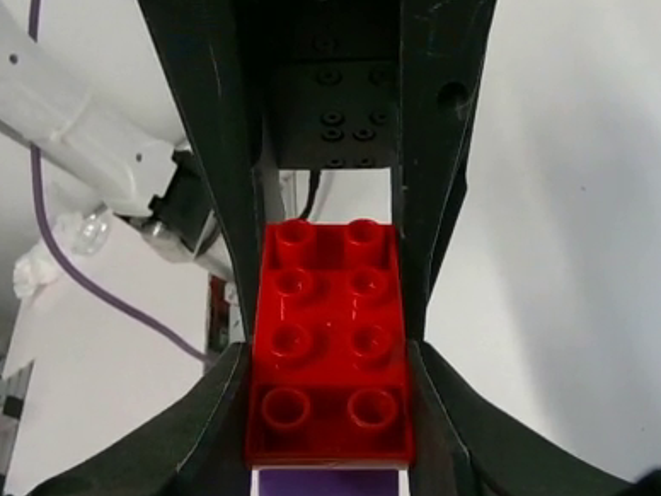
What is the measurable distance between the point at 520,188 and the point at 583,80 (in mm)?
101

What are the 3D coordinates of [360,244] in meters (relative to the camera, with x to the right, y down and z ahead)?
(0.007, -0.001, 0.149)

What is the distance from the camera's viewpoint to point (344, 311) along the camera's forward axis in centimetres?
14.0

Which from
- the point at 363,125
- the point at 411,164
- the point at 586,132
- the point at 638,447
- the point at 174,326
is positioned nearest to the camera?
the point at 411,164

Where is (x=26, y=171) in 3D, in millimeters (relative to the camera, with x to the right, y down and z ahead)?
(-486, -122, 1079)

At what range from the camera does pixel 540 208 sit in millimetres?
494

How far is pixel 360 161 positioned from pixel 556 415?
0.874ft

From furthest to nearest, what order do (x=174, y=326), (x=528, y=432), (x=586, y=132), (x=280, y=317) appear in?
(x=174, y=326) → (x=586, y=132) → (x=280, y=317) → (x=528, y=432)

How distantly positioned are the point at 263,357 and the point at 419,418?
0.035 metres

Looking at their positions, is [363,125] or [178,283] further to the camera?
[178,283]

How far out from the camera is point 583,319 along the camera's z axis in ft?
1.404

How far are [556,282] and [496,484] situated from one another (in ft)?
1.338

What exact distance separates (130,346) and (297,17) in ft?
2.291

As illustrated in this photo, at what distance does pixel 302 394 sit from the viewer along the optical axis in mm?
122

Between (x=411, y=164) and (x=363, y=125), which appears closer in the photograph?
(x=411, y=164)

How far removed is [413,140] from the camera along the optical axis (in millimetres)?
160

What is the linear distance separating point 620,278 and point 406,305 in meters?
0.304

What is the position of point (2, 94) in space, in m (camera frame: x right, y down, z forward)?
(-0.224, -0.105, 0.461)

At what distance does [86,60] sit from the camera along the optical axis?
0.909 meters

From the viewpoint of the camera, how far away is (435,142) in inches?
6.31

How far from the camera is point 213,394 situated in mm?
110

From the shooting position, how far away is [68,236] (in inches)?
42.04

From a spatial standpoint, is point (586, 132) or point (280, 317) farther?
point (586, 132)
